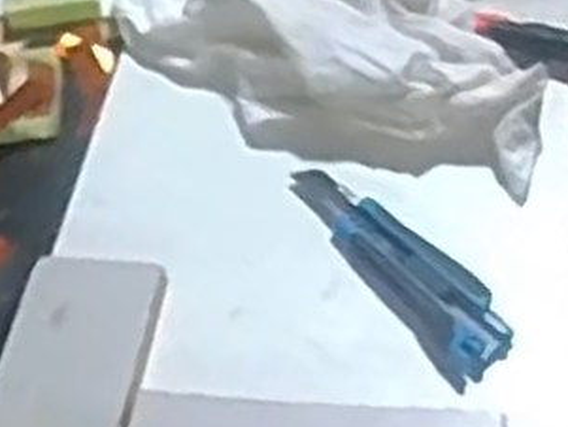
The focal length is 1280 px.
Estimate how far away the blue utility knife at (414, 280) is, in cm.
71.7
